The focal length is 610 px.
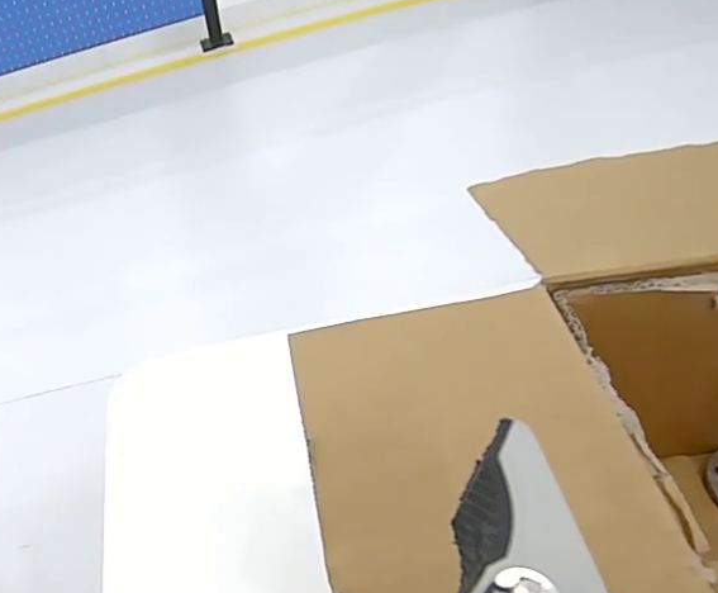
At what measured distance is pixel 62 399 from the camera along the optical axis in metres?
1.315

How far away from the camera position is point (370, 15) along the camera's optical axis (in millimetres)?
2844

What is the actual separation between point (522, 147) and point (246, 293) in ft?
3.113

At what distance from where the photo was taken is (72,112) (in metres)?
2.441

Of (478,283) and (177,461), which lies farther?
(478,283)

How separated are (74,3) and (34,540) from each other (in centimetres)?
231.4

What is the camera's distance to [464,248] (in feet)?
5.509

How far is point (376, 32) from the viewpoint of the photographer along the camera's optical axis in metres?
2.728

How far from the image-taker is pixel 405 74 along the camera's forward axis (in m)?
2.428

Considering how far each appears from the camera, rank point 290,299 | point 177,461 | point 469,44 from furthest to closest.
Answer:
point 469,44
point 290,299
point 177,461

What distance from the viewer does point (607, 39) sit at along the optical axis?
2.508 meters

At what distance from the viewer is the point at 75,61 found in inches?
103.94

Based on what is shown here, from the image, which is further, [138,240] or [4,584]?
[138,240]

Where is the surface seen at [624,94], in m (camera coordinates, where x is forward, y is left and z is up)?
(2.225, -0.790, 0.607)

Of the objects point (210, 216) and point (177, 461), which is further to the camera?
point (210, 216)

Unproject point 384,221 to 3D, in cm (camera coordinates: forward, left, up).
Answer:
(177.6, -6.2, 20.0)

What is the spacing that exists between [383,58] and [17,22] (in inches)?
59.81

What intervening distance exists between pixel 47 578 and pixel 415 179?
145.9cm

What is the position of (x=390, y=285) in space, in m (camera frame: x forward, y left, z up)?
(1.579, -0.073, 0.024)

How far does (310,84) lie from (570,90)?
0.857m

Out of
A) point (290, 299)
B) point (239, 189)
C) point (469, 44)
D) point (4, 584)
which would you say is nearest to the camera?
point (4, 584)

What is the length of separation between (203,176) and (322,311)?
2.516 feet

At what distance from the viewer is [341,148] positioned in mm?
2069
